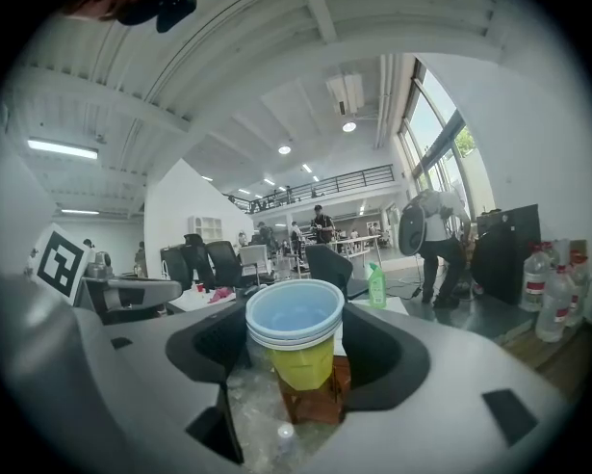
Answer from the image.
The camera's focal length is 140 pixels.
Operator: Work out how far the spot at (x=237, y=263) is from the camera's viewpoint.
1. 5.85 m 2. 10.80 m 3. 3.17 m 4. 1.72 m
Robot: 4
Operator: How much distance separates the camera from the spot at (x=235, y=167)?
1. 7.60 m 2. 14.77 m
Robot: 1
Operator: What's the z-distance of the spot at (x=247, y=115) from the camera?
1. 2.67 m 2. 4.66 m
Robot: 2
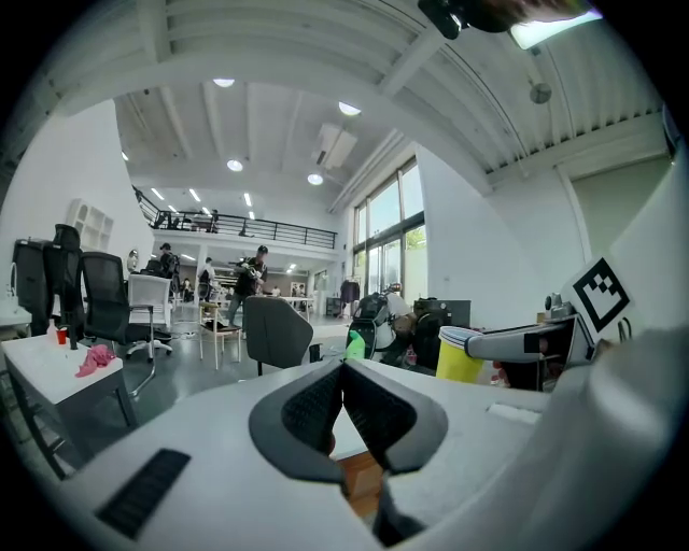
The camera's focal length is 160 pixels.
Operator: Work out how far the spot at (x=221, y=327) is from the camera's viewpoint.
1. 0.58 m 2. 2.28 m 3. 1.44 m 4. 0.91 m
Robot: 3
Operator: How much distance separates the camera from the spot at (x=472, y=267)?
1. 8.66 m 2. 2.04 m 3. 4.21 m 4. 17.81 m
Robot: 2
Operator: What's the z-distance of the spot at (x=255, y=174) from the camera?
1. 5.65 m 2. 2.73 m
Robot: 1
